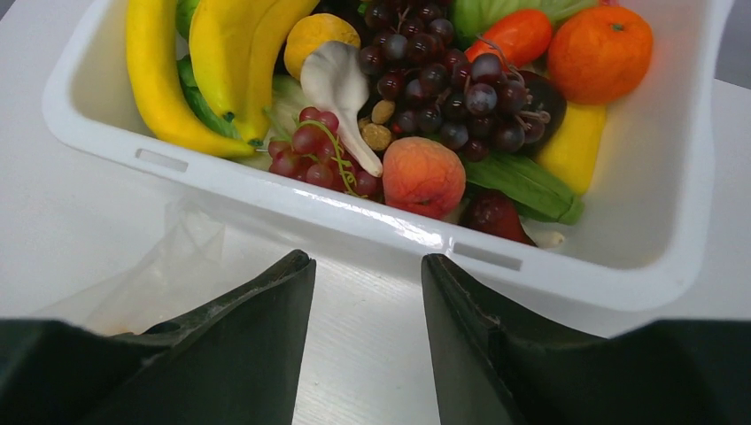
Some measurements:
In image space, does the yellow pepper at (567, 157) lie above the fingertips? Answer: yes
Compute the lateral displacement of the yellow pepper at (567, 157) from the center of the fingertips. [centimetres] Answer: 16.2 cm right
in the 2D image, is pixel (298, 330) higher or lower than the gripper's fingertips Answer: lower
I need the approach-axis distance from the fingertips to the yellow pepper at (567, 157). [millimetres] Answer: about 153 mm
